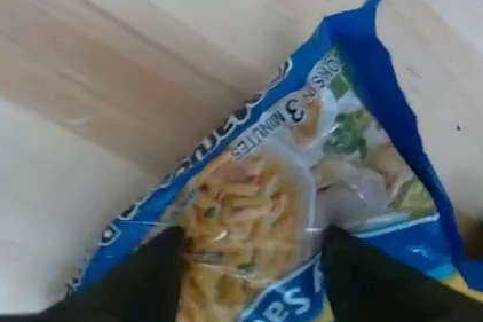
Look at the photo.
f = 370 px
Q: Current distance from fingertips to the blue packet at (305, 219) (millimeters)? Tell me briefly.
A: Roughly 20 millimetres.
